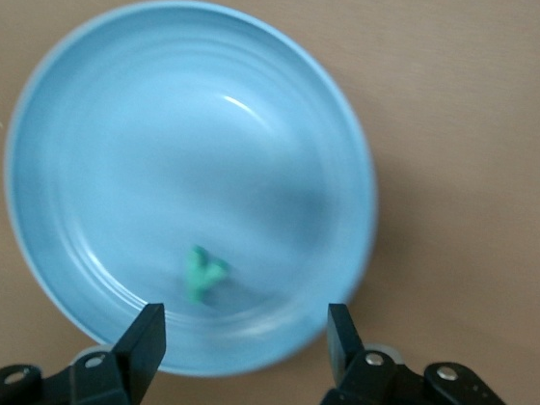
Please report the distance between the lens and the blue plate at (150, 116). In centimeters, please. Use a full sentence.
From where the picture was taken, the blue plate at (150, 116) is about 20.7 cm away.
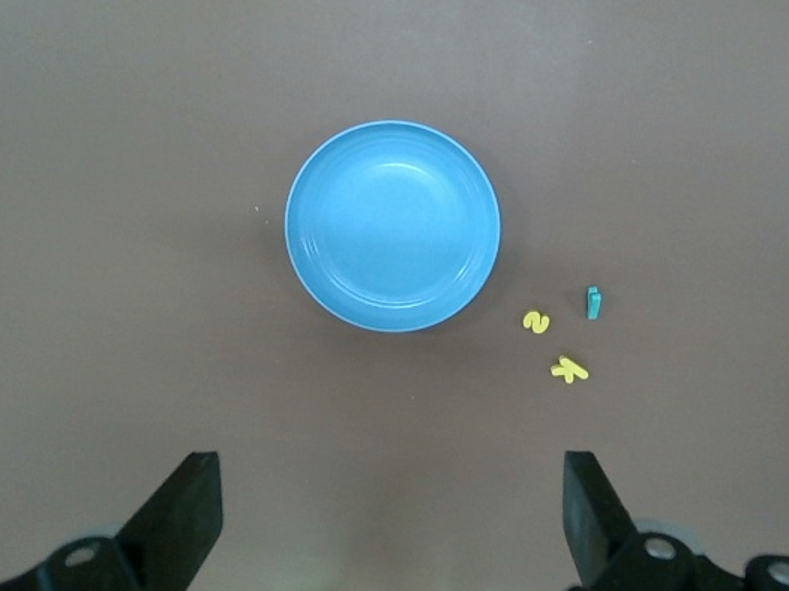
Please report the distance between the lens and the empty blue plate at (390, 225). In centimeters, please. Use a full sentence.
From where the picture was taken, the empty blue plate at (390, 225) is about 55.6 cm away.
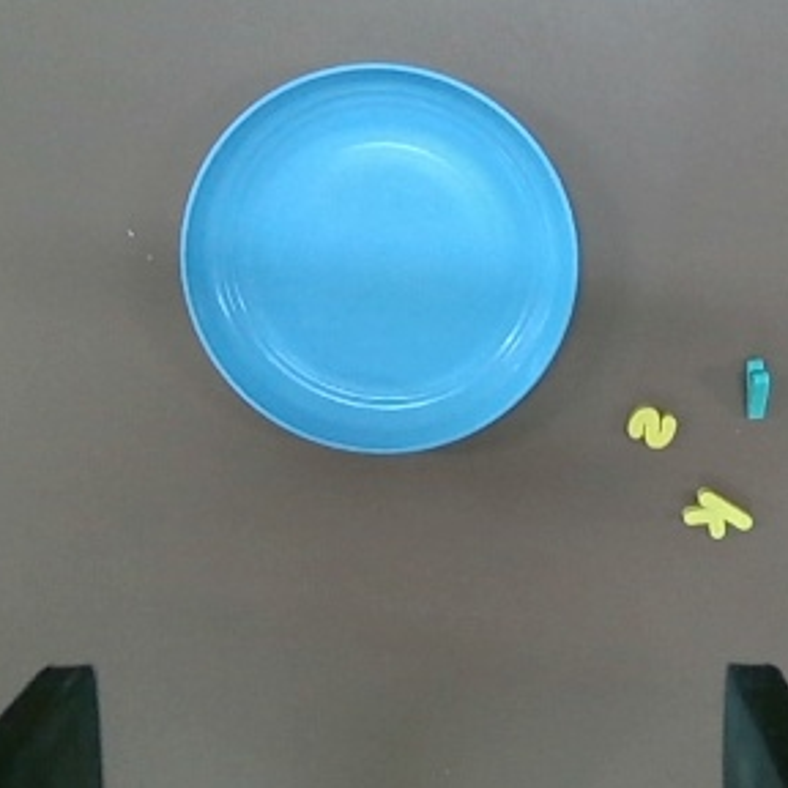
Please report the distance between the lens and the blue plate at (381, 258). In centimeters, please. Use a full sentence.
From where the picture was taken, the blue plate at (381, 258) is about 54.9 cm away.
